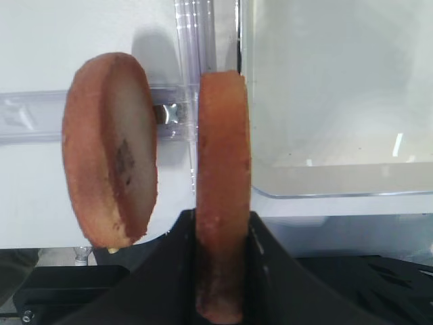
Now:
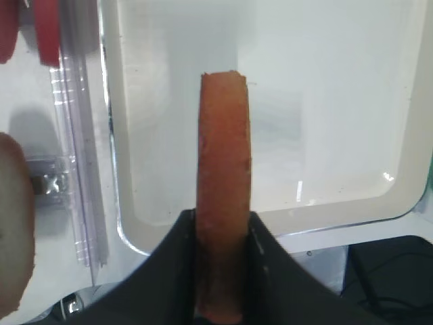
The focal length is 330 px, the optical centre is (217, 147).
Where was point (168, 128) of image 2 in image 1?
[298, 57]
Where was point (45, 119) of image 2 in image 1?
[168, 43]
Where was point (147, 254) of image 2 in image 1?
[264, 195]
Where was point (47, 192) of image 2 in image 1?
[167, 122]
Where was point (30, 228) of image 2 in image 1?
[153, 157]
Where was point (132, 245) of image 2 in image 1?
hidden
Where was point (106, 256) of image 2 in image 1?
hidden
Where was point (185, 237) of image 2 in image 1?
on the gripper
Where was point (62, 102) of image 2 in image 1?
[185, 26]
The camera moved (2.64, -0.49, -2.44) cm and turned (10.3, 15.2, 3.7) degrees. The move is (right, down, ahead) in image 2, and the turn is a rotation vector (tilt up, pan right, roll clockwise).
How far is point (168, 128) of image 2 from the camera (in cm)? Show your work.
Match in image 1: (298, 57)
Lens distortion: small
Corrected for the turn = (298, 57) rotated by (-10.3, -15.2, -3.7) degrees = (204, 118)
Disparity in x = 204 - 168 = 36 px
Pixels from centre = 204 - 217 = -13 px
Depth = (focal length * move right - pixels from centre * move ahead) / disparity = (330 * 2.64 - (-13) * (-2.44)) / 36 = (871.2 - 31.72) / 36 = 839.48 / 36 = 23.3 cm
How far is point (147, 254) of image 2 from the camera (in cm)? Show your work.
Match in image 1: (264, 195)
Lens distortion: small
Corrected for the turn = (264, 195) rotated by (-10.3, -15.2, -3.7) degrees = (181, 257)
Disparity in x = 181 - 147 = 34 px
Pixels from centre = 181 - 217 = -36 px
Depth = (focal length * move right - pixels from centre * move ahead) / disparity = (330 * 2.64 - (-36) * (-2.44)) / 34 = (871.2 - 87.84) / 34 = 783.36 / 34 = 23.0 cm
